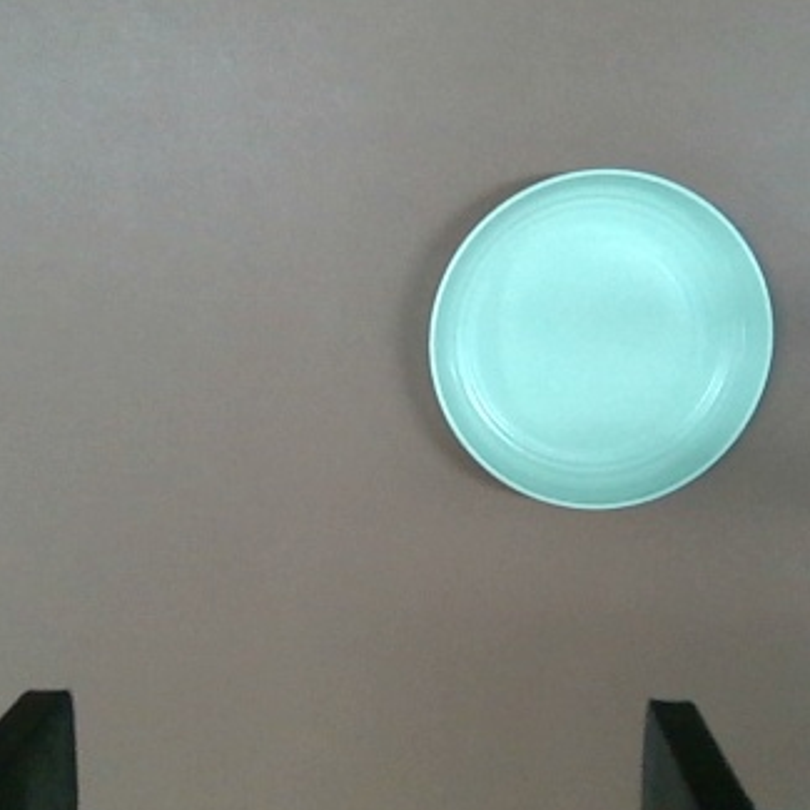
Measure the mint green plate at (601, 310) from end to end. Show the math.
True size ≈ 20.2 cm
Edge pixels: (429, 338), (771, 338)
Size in the image = 771 − 429 = 342 px
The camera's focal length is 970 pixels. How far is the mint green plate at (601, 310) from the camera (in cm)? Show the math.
Depth = focal length × true size / size in the image = 970 × 20.2 / 342 = 57.3 cm
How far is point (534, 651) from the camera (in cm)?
62.5
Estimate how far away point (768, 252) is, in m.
0.576
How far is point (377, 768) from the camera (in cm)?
63.9
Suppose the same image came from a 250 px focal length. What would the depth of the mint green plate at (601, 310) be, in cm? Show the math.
Depth = focal length × true size / size in the image = 250 × 20.2 / 342 = 14.8 cm
